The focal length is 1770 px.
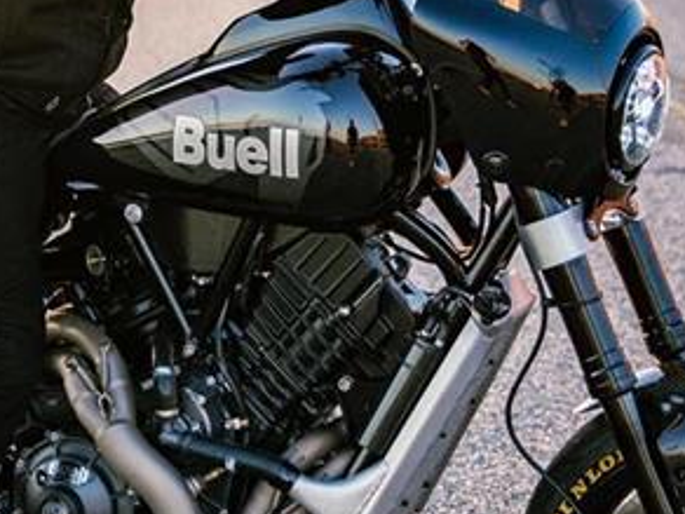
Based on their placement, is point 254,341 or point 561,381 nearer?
point 254,341

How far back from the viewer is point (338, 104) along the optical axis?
2.82 metres

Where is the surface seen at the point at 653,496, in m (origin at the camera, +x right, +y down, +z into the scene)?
(0.49, 0.38, 2.93)

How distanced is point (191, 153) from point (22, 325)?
0.42m

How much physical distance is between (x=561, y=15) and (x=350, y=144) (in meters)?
0.38

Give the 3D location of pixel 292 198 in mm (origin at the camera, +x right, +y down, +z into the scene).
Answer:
(-82, -95, 2871)

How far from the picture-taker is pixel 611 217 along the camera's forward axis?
9.30 feet

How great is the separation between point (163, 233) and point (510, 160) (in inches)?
25.5

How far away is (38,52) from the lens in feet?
9.75

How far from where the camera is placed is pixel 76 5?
3.01 m

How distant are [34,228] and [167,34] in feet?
20.2

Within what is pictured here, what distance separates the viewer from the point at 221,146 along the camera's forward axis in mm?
2874

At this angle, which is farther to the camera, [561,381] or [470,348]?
[561,381]

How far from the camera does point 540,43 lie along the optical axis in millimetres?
2723

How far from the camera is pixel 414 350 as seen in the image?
9.71ft

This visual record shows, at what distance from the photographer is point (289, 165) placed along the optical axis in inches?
112

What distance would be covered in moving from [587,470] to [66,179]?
40.1 inches

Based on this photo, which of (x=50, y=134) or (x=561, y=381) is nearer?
(x=50, y=134)

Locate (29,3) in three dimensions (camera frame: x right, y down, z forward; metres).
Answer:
(-0.53, -0.43, 2.94)

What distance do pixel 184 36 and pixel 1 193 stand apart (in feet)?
20.2

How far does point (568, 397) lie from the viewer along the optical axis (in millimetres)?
5040
